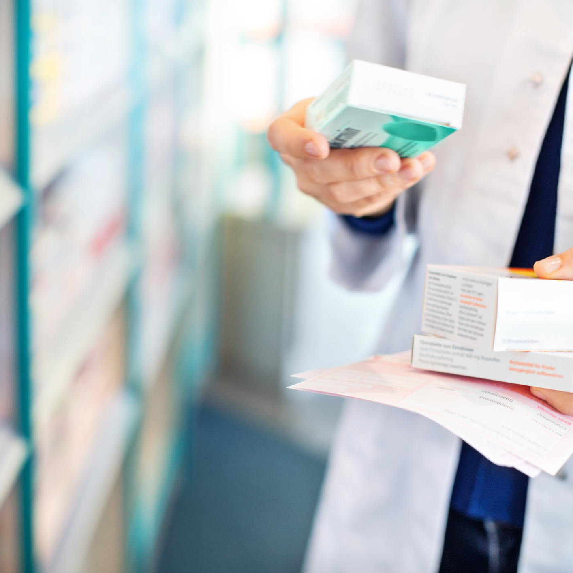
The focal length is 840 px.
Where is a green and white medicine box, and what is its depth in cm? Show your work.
Position in the image: (388, 110)
Opposite edges: (306, 110), (461, 110)
Size in pixels = 461 - 306 = 155 px
Physical size ≈ 7.5 cm
Distance = focal length × physical size / size in pixels = 840 × 7.5 / 155 = 40.6 cm
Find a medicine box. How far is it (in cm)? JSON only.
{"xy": [515, 365], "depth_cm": 43.7}
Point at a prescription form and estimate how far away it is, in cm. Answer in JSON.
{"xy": [464, 411], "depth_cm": 41.7}
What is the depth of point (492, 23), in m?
0.548
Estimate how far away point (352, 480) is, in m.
0.648
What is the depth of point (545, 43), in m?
0.525
